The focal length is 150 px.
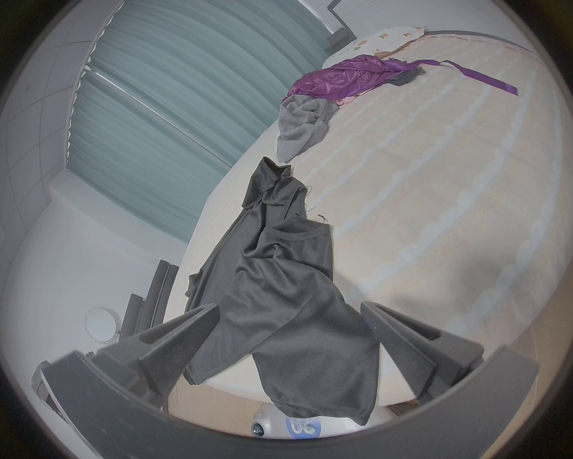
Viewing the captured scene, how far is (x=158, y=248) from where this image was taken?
1971mm

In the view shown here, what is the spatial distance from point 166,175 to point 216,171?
26.46 inches

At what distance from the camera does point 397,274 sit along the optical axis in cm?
12.2

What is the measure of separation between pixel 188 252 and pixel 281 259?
3.143 feet

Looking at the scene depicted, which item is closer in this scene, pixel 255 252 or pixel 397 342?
pixel 397 342

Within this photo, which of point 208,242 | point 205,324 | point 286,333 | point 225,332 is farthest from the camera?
point 208,242

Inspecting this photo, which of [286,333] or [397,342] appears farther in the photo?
[286,333]

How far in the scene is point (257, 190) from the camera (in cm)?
38.1

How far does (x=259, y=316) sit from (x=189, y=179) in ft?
6.456

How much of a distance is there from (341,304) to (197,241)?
897 millimetres

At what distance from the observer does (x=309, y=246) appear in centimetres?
20.7

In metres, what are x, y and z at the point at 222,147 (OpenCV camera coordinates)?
(-0.678, -0.868, 1.452)

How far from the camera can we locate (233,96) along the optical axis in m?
1.112

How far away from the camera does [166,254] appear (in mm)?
2026

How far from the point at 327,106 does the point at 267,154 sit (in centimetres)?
32.9

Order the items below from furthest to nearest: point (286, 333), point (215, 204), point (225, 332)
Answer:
point (215, 204), point (225, 332), point (286, 333)

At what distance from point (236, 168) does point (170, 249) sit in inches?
77.18

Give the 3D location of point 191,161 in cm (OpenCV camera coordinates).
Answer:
(-106.8, -77.3, 149.0)

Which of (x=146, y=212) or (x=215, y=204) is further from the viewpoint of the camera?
(x=146, y=212)

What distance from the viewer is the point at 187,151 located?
1.402 metres

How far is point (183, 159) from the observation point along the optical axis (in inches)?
57.32

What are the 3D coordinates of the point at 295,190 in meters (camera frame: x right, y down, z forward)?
(0.017, -0.076, 0.291)

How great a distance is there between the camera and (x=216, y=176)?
5.503 feet
